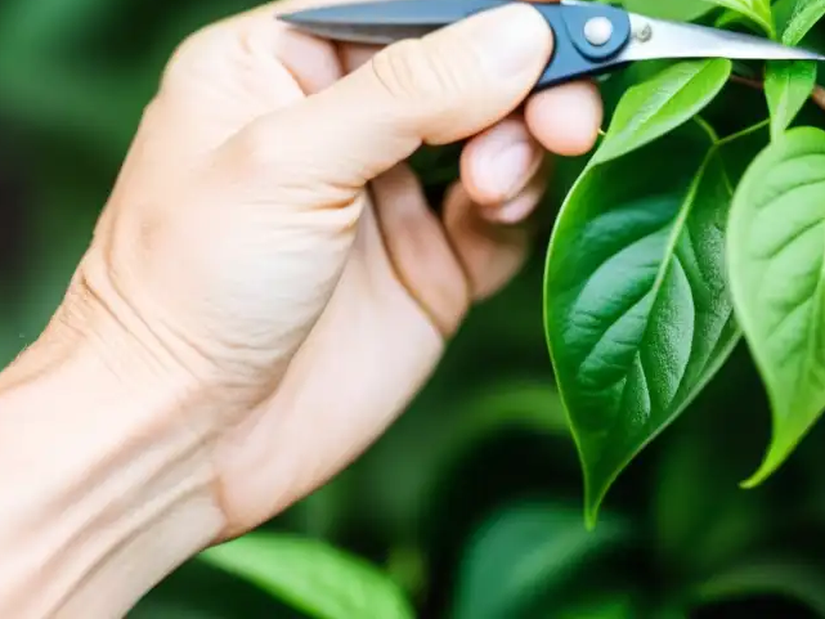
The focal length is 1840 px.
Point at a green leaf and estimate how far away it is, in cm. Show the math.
Location: (639, 296)
Edge pixels: (591, 517), (671, 134)
Size in pixels = sqrt((671 - 591)^2 + (517 - 134)^2) = 391 px
Real size: about 9.0 cm
Depth = focal length * real size / size in pixels = 1840 * 9.0 / 391 = 42.4 cm
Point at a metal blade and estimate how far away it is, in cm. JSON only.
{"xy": [700, 44], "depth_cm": 43.8}
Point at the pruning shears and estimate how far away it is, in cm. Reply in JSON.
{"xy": [568, 22], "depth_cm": 46.9}
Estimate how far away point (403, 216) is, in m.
0.551
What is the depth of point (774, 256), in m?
0.373
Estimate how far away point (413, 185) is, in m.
0.550
